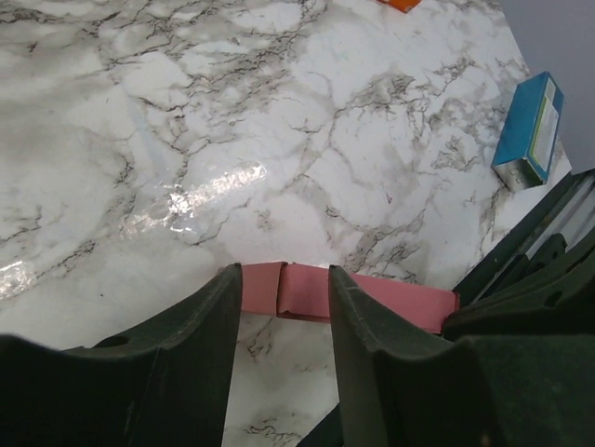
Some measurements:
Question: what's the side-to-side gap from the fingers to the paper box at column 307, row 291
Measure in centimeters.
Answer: right 1.0 centimeters

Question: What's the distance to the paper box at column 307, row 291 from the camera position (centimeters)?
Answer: 16.6 centimeters

